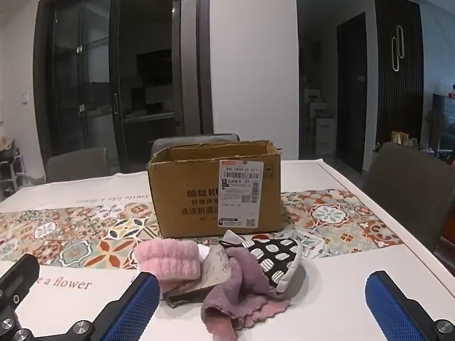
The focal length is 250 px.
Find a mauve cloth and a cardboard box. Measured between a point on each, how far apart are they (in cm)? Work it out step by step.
Mauve cloth: at (245, 300), depth ≈ 30.6 cm
Cardboard box: at (191, 205), depth ≈ 43.2 cm
Difference across the image ≈ 15.9 cm
Depth difference = 43.2 - 30.6 = 12.6 cm
Distance = √(difference across the image² + depth difference²) = √(15.9² + 12.6²) = 20.3 cm
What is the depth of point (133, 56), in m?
3.036
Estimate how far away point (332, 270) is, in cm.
37.1
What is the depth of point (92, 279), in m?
0.340
